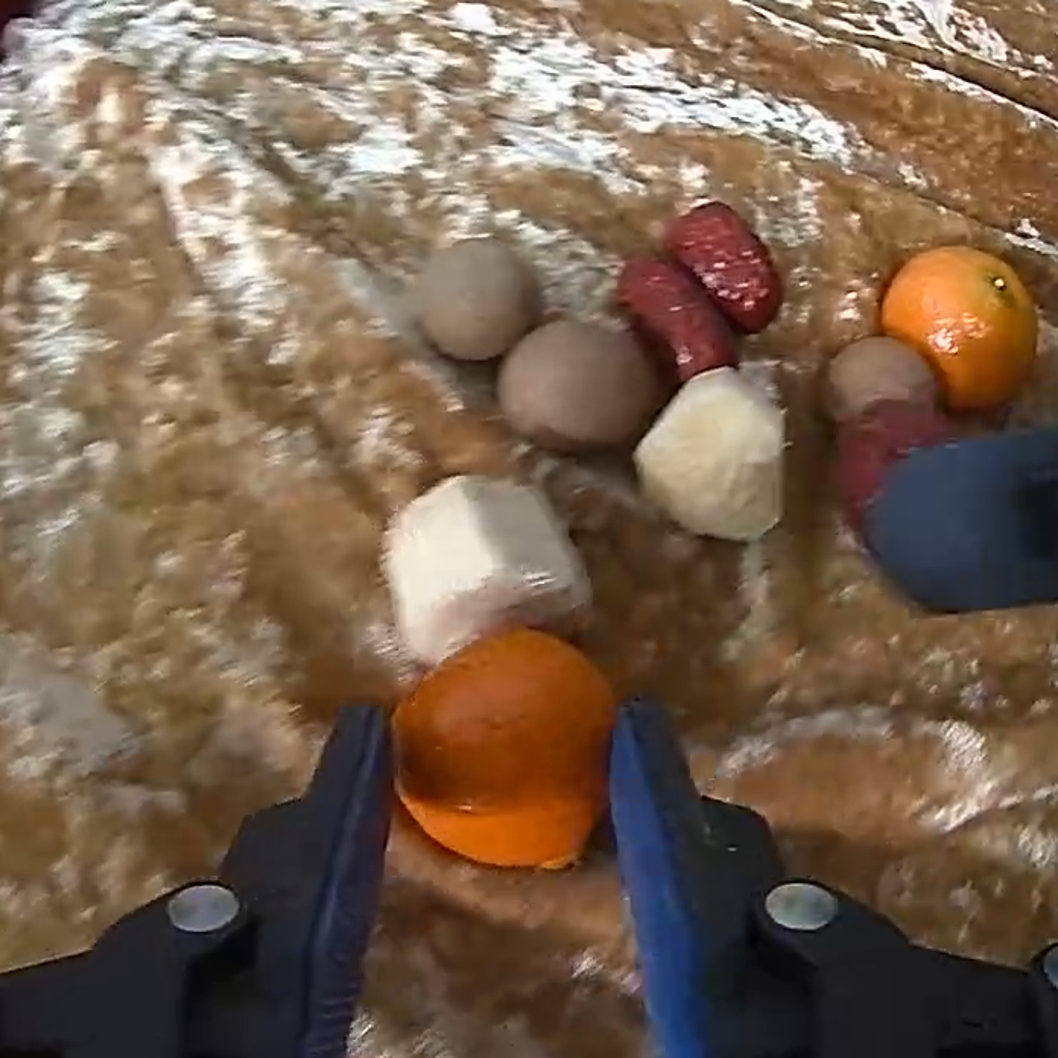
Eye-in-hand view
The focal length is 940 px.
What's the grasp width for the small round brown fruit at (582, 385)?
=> Roughly 3.0 centimeters
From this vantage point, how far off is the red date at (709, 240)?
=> Roughly 17.5 centimeters
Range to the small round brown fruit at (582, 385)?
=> Roughly 15.9 centimeters
